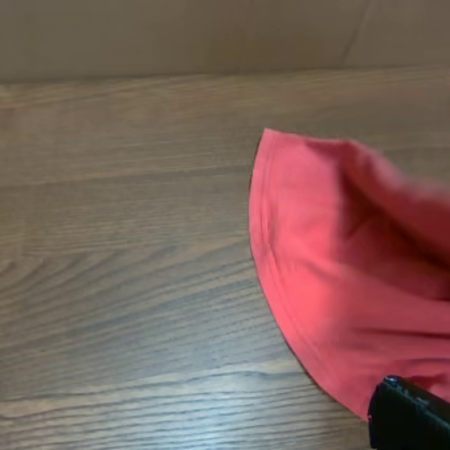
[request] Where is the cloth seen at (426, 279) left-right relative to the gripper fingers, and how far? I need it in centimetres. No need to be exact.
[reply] 24 right
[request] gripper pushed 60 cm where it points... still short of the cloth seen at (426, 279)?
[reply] no
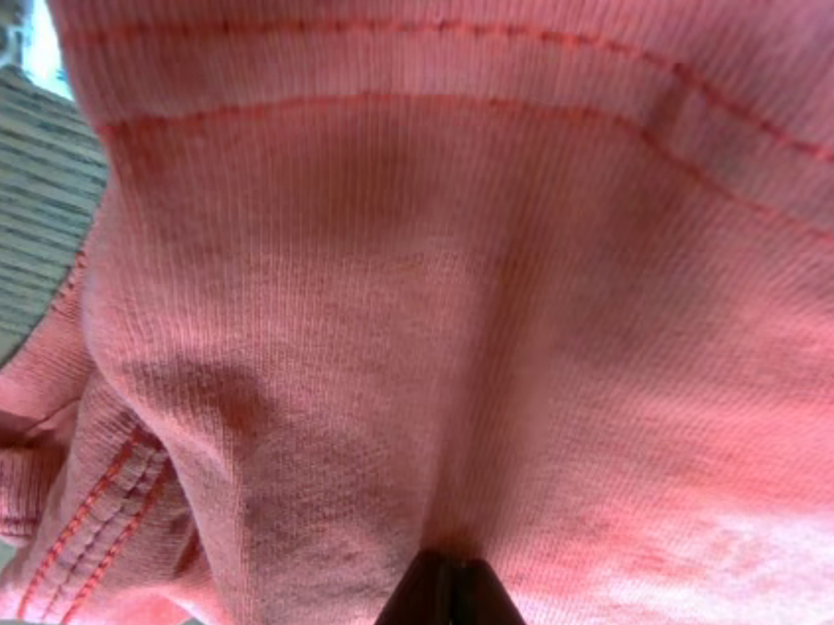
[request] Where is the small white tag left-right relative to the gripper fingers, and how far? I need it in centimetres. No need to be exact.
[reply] 4 left
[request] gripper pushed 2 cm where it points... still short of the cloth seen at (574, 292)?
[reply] no
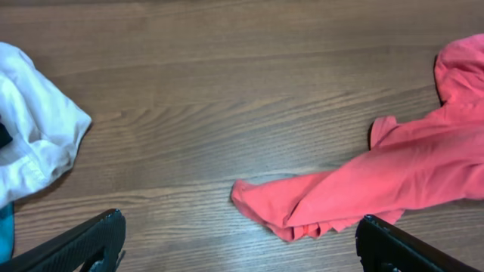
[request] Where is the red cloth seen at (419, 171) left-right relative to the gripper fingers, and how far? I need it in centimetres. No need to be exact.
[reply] 25 right
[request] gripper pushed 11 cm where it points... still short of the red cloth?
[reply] yes
